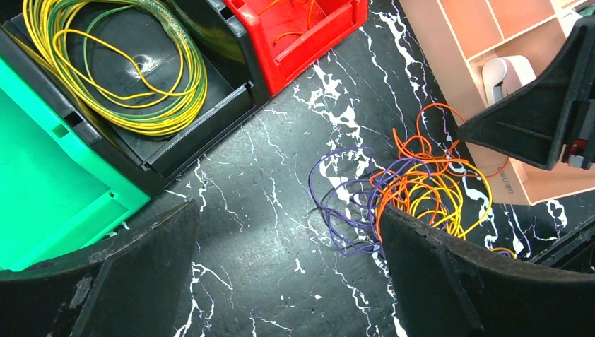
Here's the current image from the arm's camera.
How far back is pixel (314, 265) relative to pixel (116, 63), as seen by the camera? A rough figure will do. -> 4 centimetres
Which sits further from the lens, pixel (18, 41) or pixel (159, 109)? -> pixel (159, 109)
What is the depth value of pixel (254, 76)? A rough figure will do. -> 23 centimetres
